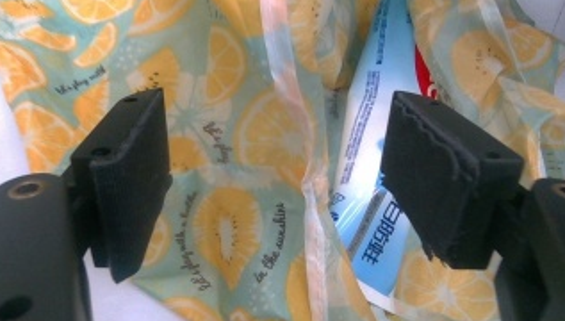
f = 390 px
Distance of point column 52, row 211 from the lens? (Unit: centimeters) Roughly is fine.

Looks like 7 cm.

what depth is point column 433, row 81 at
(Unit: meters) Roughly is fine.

0.21 m, roughly.

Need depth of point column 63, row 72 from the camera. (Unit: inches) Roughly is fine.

It's 8 in away.

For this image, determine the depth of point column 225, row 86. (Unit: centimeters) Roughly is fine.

The depth is 21 cm.

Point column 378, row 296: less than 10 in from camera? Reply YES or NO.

YES.

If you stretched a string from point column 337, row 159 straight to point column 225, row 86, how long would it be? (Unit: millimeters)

About 72 mm.

